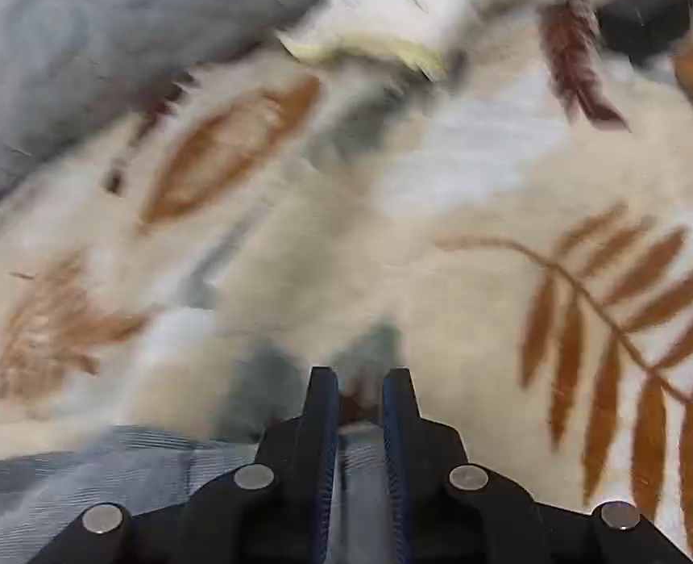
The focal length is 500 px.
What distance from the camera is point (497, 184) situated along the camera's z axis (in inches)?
8.79

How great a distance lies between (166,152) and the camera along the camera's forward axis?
14.60 inches

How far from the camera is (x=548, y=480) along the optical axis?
14.6 cm

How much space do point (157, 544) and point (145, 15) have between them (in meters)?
0.418

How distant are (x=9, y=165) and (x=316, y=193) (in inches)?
15.69

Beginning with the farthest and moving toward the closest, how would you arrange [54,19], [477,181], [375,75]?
[54,19] > [375,75] > [477,181]

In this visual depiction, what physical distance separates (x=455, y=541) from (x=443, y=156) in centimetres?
21.5

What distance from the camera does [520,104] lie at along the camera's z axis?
255 millimetres

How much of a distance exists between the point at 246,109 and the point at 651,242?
0.302 meters

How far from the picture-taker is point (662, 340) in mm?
154

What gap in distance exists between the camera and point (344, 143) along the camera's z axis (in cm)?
27.0

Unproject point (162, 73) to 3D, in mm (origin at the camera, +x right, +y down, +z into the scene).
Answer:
(-172, -190, 407)

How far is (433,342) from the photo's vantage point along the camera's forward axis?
0.624 feet

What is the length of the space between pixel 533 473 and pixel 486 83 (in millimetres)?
226

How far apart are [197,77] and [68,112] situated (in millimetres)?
134

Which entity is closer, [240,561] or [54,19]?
[240,561]

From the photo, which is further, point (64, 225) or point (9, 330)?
point (64, 225)

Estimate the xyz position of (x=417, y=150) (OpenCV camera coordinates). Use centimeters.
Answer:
(3.9, -7.2, 26.3)

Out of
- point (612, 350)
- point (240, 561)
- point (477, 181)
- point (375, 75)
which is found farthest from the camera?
point (375, 75)

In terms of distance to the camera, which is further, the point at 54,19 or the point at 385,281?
the point at 54,19

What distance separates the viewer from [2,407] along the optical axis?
0.852 ft

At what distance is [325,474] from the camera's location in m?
0.085

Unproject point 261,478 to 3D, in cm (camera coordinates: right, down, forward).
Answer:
(-1.4, 3.3, 7.8)
